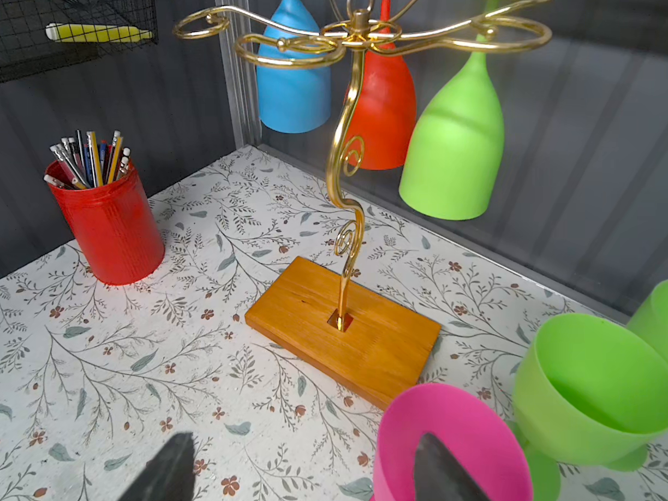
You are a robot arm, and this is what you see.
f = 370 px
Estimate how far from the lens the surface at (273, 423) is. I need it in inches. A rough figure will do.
I'd say 15 in.
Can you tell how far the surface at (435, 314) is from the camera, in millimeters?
I'd estimate 496 mm.
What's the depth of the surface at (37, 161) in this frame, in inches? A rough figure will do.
I'd estimate 21 in.
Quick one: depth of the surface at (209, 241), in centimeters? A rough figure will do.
Around 57 cm.
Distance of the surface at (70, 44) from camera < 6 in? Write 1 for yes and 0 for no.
0
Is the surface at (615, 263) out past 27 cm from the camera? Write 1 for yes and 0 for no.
1
